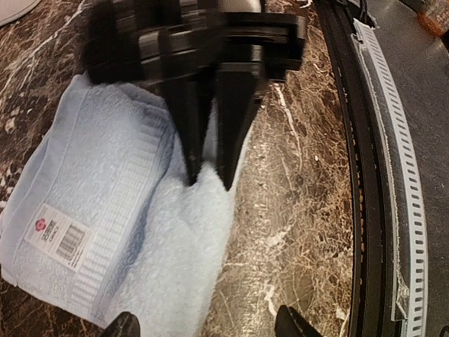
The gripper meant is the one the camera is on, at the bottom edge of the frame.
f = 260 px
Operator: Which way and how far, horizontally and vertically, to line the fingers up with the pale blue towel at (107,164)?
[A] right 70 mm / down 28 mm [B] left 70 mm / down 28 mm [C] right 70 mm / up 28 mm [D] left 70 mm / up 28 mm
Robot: D
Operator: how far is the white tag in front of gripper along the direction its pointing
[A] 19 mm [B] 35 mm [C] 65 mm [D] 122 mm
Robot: C
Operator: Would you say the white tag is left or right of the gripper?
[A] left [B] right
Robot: A
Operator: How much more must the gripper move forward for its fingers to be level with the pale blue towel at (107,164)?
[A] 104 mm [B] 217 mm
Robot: A
